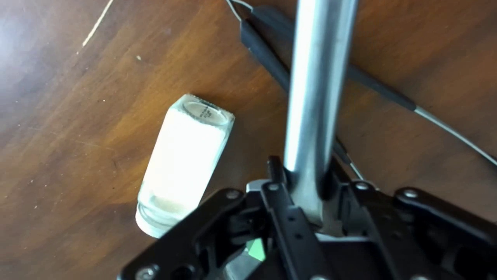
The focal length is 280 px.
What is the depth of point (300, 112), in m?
0.135
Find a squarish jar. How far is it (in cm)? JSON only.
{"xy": [182, 167], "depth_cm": 19.3}
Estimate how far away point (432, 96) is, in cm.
19.9
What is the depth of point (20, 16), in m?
0.200
